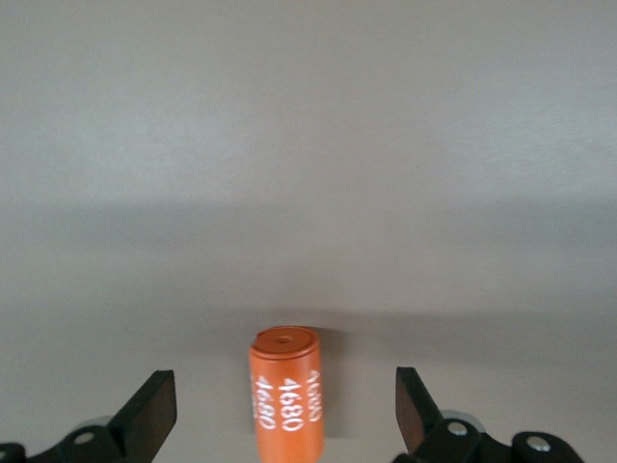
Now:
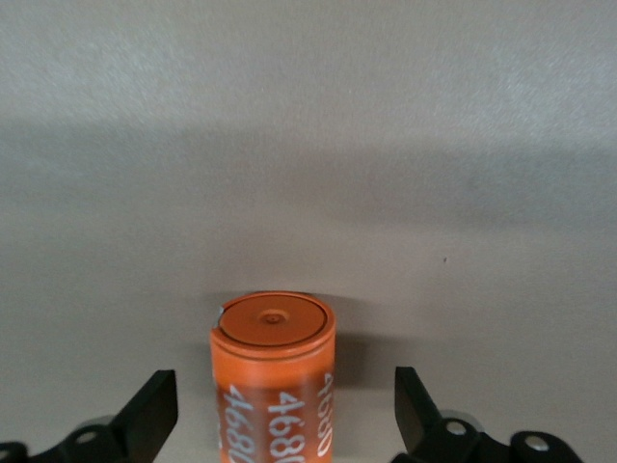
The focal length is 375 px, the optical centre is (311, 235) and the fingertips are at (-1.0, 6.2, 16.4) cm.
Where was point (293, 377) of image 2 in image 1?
[293, 370]
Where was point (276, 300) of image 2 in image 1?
[286, 331]
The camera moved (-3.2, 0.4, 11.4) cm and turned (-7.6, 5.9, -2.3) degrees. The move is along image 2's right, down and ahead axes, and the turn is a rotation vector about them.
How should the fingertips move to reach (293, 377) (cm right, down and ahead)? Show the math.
Match in image 1: (293, 370)
Lens distortion: small
Without the rotation = (293, 370) rotated by (7.6, -5.9, 2.3) degrees = (251, 316)
Shift in y = 316 - 377 = -61 px
Pixels from centre = 316 - 235 = 81 px
Depth = (focal length × move down - pixels from centre × move ahead) / shift = (375 × 0.4 - 81 × 11.4) / (-61) = (150 - 923.4) / (-61) = -773.4 / (-61) = 12.7 cm
Right of the camera = (x - centre x) × depth / focal length = (293 - 311) × 12.7 / 375 = -0.6 cm
Down from the camera = (y - centre y) × depth / focal length = (377 - 235) × 12.7 / 375 = 4.8 cm
From the fingertips = (right, down, depth) - fingertips = (-0.6, 4.8, 12.7) - (-1.0, 6.2, 16.4) = (0.4, -1.4, -3.7) cm
Between the fingers? maybe
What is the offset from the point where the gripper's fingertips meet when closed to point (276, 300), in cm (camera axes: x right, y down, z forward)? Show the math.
Match in image 1: (286, 331)
Lens distortion: small
Without the rotation = (286, 331) rotated by (7.6, -5.9, 2.3) degrees = (245, 278)
Shift in x = 245 - 276 = -31 px
Pixels from centre = 245 - 311 = -66 px
Depth = (focal length × move right - pixels from centre × move ahead) / shift = (375 × (-3.2) - (-66) × 11.4) / (-31) = (-1200 - (-752.4)) / (-31) = -447.6 / (-31) = 14.4 cm
Right of the camera = (x - centre x) × depth / focal length = (276 - 311) × 14.4 / 375 = -1.3 cm
Down from the camera = (y - centre y) × depth / focal length = (300 - 235) × 14.4 / 375 = 2.5 cm
From the fingertips = (right, down, depth) - fingertips = (-1.3, 2.5, 14.4) - (-1.0, 6.2, 16.4) = (-0.3, -3.7, -2.0) cm
Between the fingers? no
